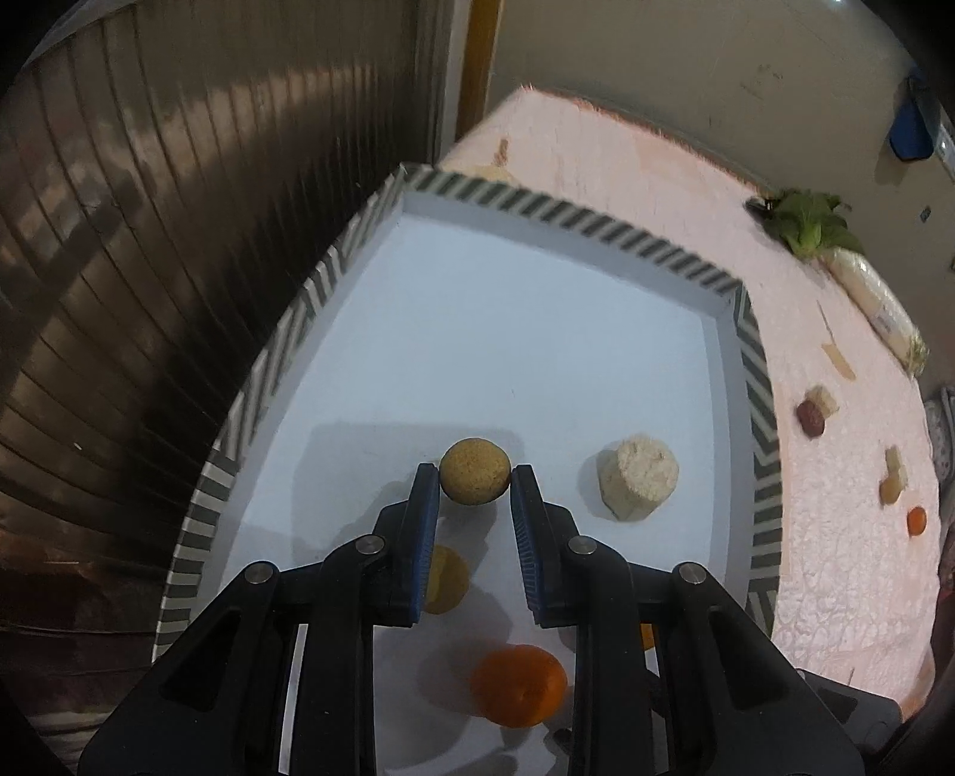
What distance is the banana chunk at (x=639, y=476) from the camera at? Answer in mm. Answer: About 130 mm.
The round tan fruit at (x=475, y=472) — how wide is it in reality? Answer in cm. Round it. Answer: Approximately 2 cm.
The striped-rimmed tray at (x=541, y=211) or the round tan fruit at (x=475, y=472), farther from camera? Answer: The striped-rimmed tray is farther.
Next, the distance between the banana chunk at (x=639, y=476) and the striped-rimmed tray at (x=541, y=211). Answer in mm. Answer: Estimated: 151 mm.
